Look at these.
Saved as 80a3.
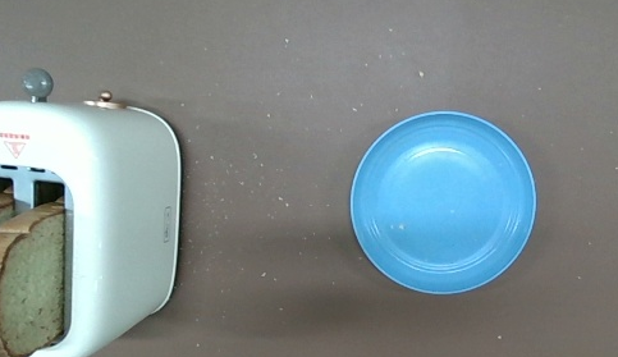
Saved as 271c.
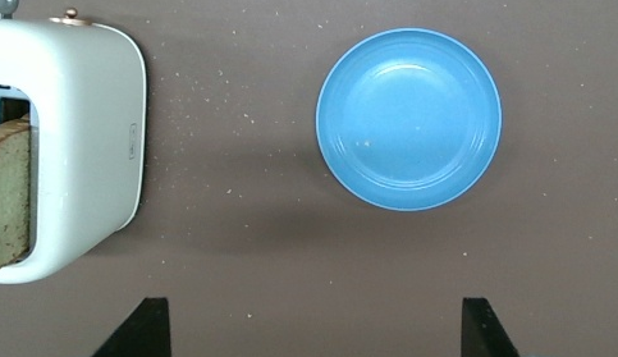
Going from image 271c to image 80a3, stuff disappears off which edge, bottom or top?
Bottom.
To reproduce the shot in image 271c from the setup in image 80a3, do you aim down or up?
Down.
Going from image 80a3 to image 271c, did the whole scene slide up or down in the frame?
Up.
